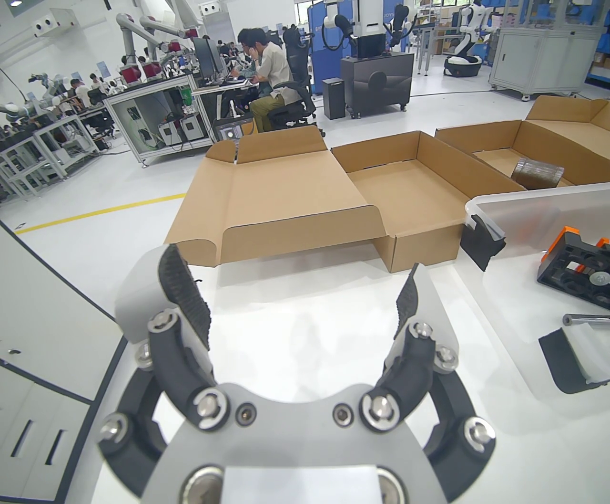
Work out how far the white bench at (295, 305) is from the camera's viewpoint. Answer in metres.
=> About 0.307 m.
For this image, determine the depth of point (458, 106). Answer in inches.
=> About 112.7 in.
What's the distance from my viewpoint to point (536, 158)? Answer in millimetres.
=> About 450 mm.
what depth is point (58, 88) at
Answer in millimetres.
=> About 3724 mm.
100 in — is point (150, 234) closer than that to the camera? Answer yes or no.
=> Yes.
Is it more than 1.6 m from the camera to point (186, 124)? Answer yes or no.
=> Yes.
